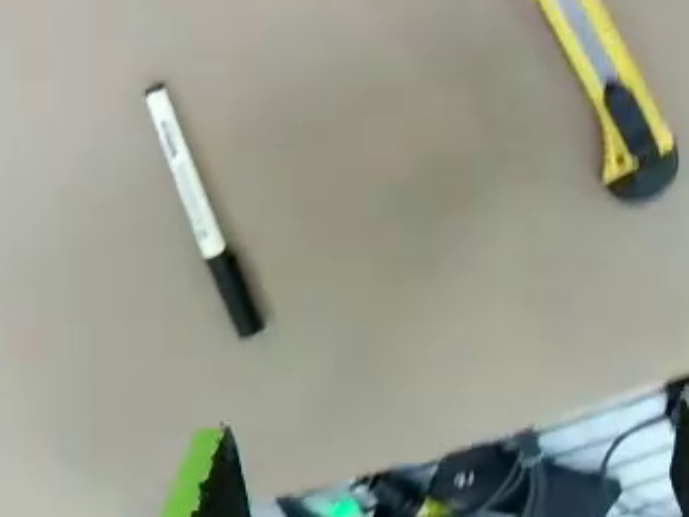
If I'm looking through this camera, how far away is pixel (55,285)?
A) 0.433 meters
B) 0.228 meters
A) 0.433 meters

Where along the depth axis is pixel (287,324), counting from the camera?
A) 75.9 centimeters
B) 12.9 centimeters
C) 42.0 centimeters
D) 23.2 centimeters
C) 42.0 centimeters

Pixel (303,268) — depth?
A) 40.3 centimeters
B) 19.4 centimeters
A) 40.3 centimeters

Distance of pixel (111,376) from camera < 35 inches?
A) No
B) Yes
B) Yes

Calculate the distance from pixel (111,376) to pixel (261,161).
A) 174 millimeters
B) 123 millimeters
A) 174 millimeters

